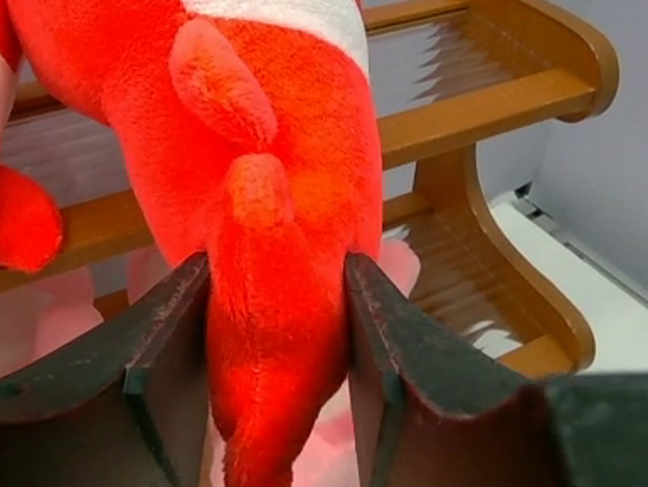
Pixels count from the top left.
Q1. Camera-to-shelf at (514, 56) range?
A1. 11.7 inches

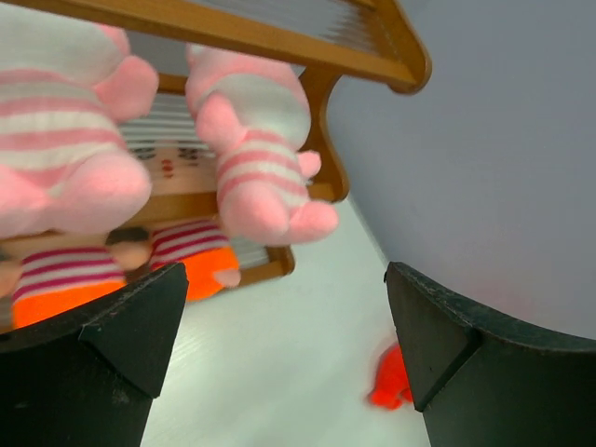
Q2. Camera-to-point (293, 427) range?
A2. 16.7 inches

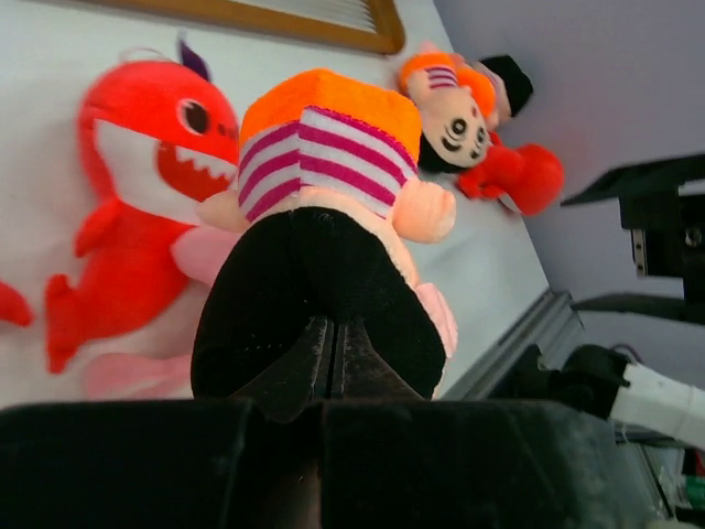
Q3. Camera-to-point (485, 398) range?
A3. 23.0 inches

